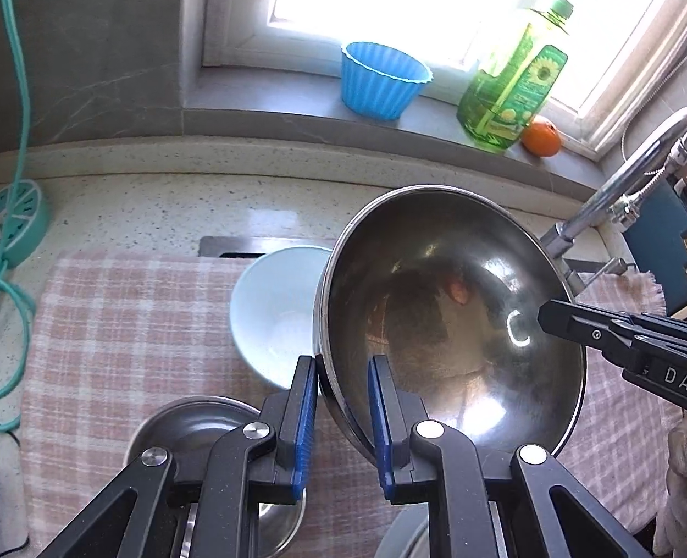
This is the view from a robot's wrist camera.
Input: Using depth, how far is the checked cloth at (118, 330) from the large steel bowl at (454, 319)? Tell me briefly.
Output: About 9.9 inches, straight-line.
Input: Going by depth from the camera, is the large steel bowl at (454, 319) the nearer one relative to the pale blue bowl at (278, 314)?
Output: yes
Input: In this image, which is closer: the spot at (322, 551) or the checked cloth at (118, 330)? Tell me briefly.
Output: I'd say the spot at (322, 551).
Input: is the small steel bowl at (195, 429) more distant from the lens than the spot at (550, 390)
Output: yes
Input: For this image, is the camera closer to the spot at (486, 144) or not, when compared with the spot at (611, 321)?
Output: no
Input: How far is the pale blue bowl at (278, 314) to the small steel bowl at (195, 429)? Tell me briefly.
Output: approx 4.0 inches
